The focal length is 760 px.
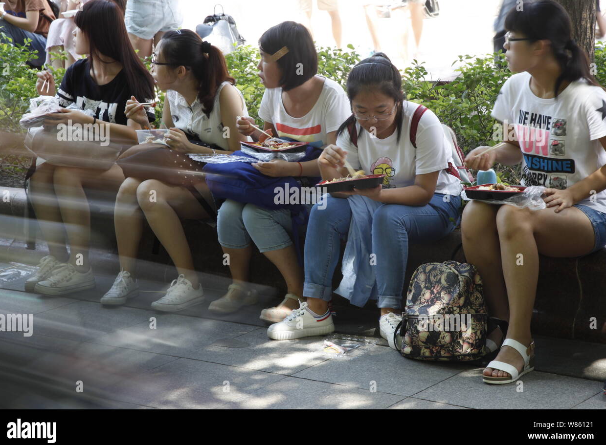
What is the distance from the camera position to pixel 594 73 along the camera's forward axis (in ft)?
16.2

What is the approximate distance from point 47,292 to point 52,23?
4852 millimetres

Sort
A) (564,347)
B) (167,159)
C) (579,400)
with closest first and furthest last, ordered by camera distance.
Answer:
(579,400) < (564,347) < (167,159)

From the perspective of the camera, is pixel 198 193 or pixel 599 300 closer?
pixel 599 300

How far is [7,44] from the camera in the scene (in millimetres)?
7303

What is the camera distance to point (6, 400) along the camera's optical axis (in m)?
1.75

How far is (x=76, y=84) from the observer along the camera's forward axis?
17.1 ft

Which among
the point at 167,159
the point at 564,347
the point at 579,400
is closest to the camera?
the point at 579,400

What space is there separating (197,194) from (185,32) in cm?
102

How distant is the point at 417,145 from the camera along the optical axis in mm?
3944

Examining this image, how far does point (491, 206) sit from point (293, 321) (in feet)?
4.07

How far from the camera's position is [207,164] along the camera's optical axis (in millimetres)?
4454

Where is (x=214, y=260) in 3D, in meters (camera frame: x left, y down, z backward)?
(0.59, 0.25, -5.00)

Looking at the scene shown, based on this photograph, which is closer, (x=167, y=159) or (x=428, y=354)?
(x=428, y=354)

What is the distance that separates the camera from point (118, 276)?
486 centimetres

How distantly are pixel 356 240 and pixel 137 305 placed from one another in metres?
1.55

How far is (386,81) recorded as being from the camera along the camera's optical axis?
12.5 ft

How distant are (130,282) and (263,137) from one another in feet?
4.25

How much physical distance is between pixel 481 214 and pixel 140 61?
9.02ft

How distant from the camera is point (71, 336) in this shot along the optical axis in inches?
80.0

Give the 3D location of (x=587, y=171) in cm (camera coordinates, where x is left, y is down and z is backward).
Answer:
(-136, -25, -361)

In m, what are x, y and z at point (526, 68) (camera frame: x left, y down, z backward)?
(-1.07, -0.74, -3.63)

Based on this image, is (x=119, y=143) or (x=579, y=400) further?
(x=119, y=143)
